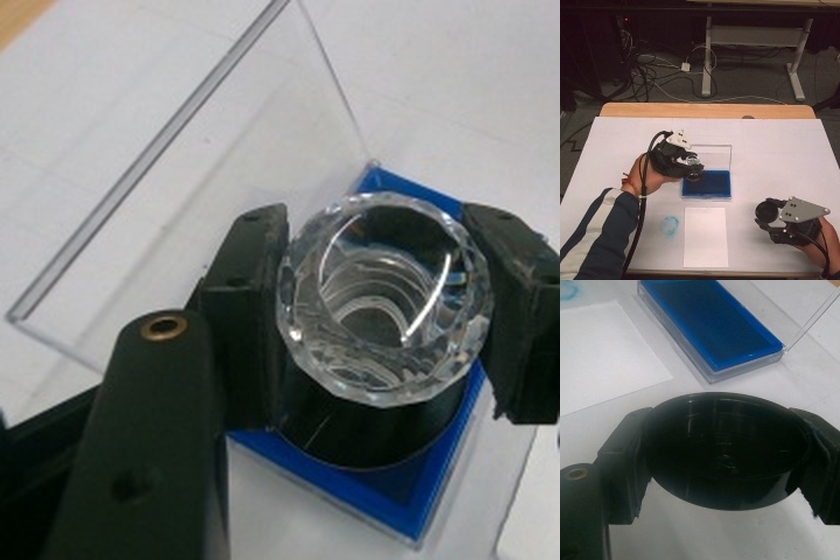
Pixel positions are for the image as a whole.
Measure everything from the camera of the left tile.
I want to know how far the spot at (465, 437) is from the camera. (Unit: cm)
18.2 centimeters
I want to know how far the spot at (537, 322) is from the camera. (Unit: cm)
7.4 centimeters
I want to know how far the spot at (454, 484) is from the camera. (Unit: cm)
18.4 centimeters
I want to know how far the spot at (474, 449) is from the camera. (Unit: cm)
18.8 centimeters
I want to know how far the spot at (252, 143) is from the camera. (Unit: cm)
26.3 centimeters
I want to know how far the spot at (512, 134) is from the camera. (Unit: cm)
24.5 centimeters
